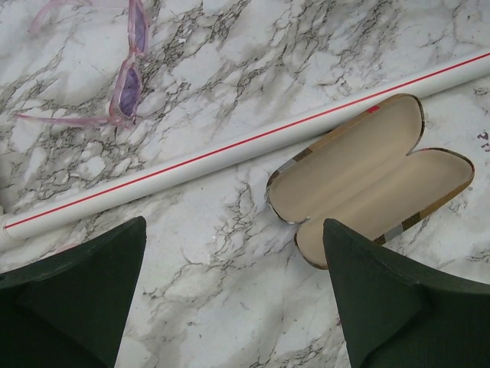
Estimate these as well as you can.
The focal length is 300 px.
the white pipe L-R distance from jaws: right: 204 millimeters
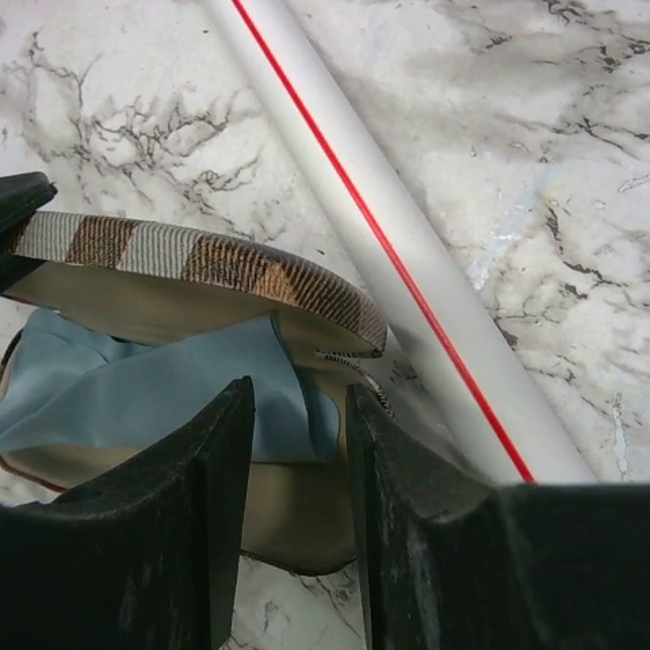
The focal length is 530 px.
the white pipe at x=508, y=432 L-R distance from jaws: right: 51 millimeters
